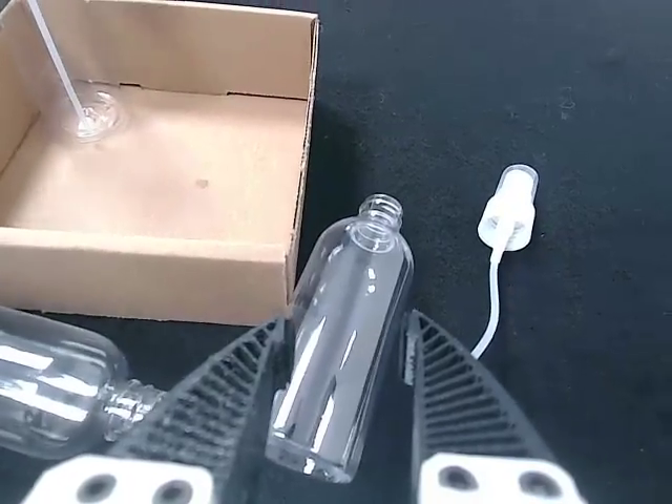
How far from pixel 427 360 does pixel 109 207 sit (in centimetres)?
18.1

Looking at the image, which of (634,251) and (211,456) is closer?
(211,456)

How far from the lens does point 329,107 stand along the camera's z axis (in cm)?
28.1

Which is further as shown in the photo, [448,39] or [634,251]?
[448,39]

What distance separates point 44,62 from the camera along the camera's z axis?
24.9 cm

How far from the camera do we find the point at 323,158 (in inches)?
10.11

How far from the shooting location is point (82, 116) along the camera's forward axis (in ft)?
0.82

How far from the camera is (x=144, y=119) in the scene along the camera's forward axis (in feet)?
0.86

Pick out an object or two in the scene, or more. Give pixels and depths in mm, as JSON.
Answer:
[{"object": "open-necked bottle", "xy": [342, 335], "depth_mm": 162}, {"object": "cardboard box", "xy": [158, 272], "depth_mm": 158}]

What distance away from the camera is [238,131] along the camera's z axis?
25.9 centimetres

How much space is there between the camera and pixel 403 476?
0.17m

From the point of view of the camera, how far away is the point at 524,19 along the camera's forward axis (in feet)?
1.12

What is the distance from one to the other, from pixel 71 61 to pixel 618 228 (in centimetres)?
29.7

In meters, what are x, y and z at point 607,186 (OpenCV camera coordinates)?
(0.145, -0.032, 0.251)

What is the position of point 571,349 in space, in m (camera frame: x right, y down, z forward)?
(0.100, 0.042, 0.198)

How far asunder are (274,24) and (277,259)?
0.14m

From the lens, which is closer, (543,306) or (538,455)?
(538,455)

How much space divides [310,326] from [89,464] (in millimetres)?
92
